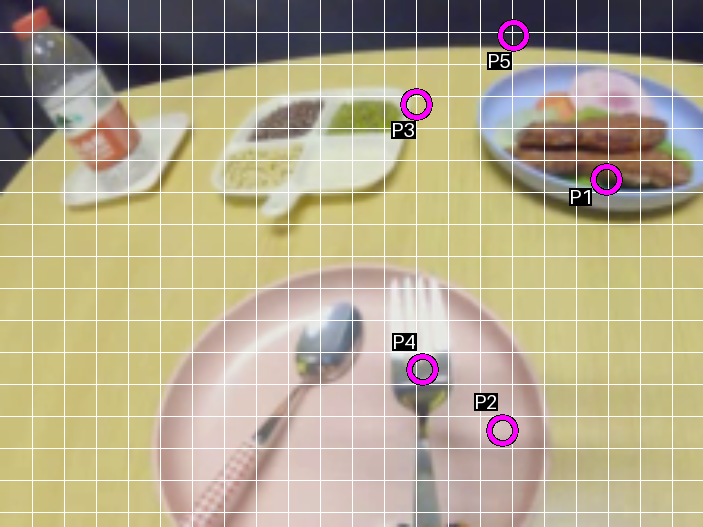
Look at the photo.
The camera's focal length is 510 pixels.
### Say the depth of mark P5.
approx. 0.600 m

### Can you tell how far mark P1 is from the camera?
approx. 0.319 m

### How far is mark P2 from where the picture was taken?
approx. 0.231 m

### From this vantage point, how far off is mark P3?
approx. 0.468 m

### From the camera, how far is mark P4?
approx. 0.192 m

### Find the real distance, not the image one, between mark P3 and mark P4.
approx. 0.359 m

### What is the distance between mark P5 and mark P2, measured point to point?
approx. 0.604 m

